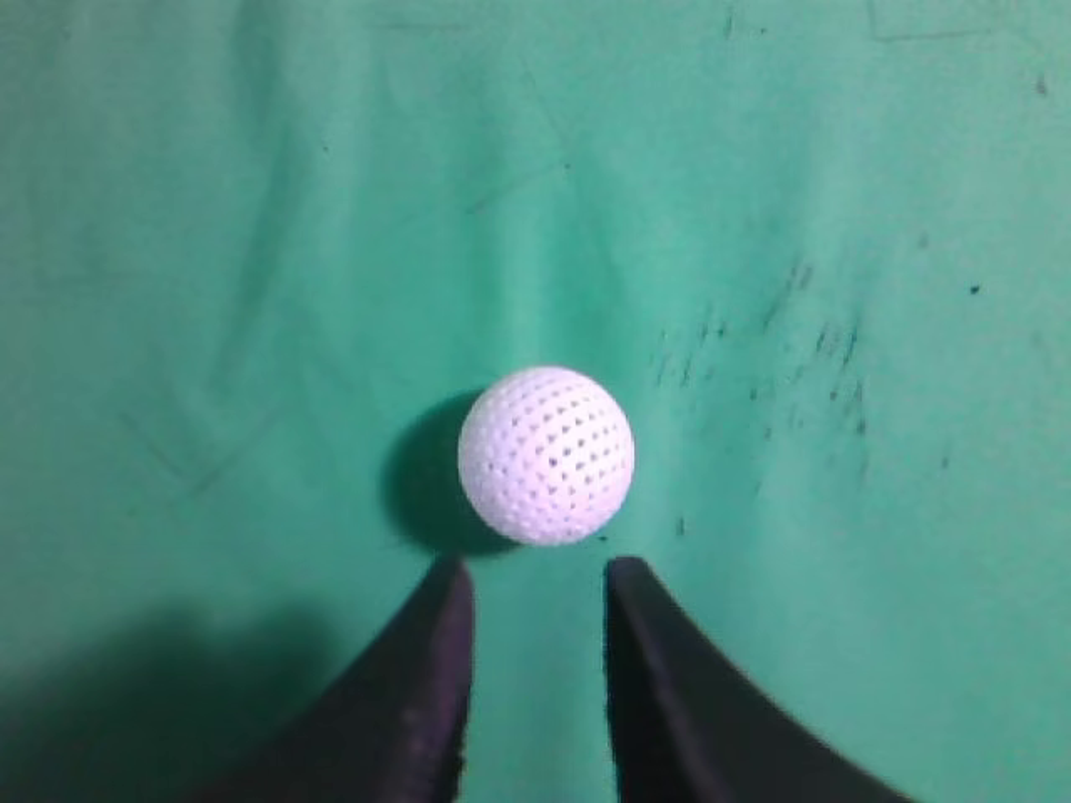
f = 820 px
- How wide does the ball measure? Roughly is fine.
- 0.04 m
